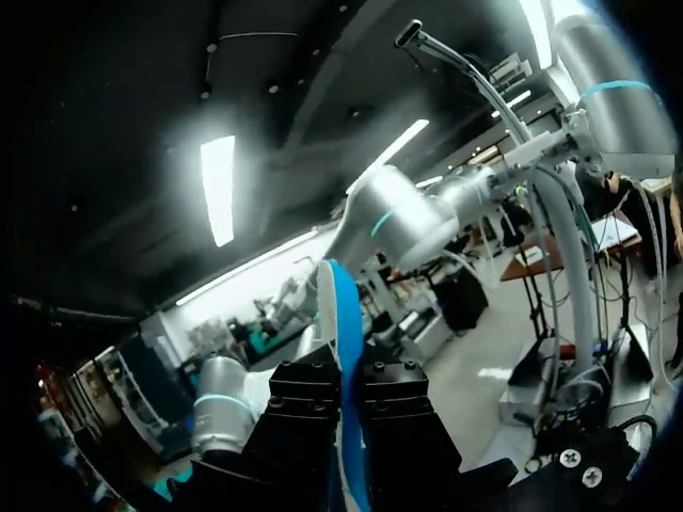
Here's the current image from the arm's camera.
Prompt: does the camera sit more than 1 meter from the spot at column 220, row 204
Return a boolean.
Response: true

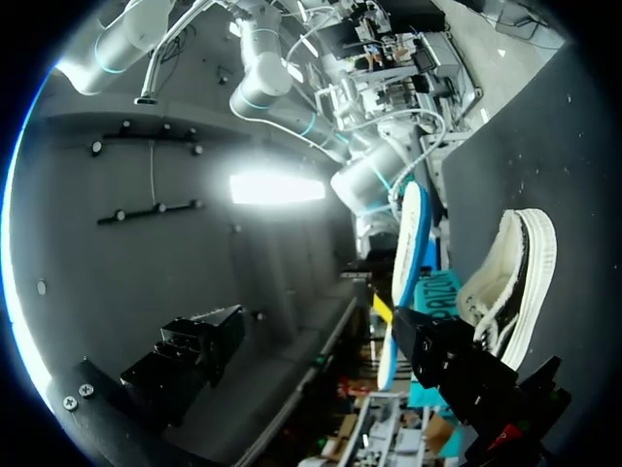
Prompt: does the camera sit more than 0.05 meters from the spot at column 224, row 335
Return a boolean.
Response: true

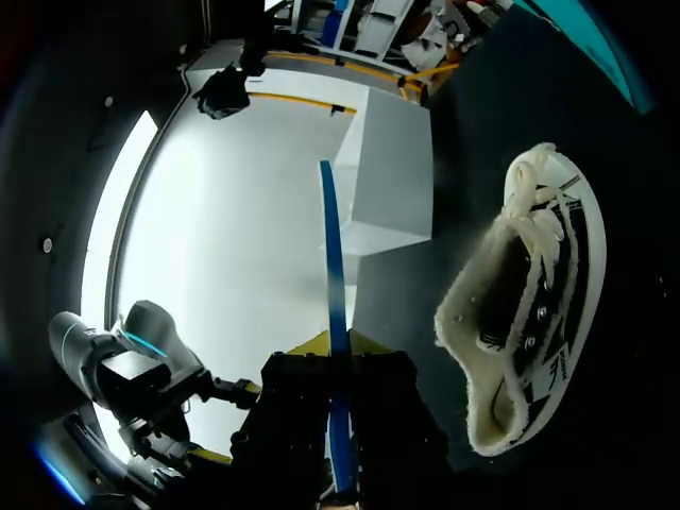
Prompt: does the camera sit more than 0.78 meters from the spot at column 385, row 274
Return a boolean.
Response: false

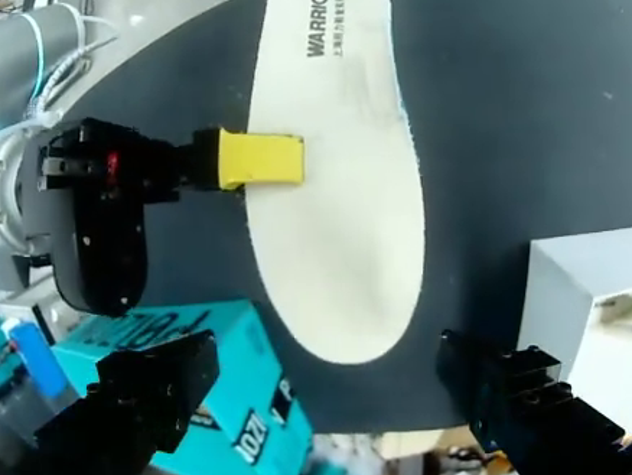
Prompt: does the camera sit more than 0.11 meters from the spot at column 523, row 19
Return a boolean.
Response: true

